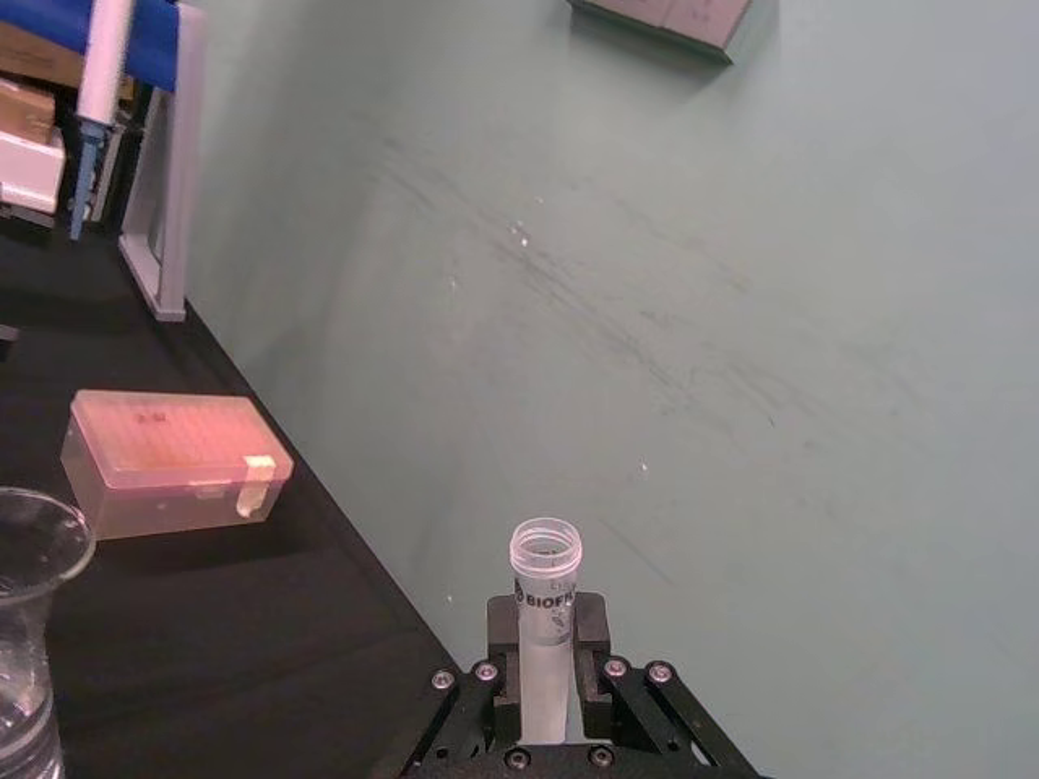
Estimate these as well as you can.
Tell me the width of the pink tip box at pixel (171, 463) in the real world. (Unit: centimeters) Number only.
9.2
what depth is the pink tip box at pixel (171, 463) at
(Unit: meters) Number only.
0.384
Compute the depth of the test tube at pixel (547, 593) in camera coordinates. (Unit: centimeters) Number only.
14.6
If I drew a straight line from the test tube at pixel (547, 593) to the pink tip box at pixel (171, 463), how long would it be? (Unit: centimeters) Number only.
32.2
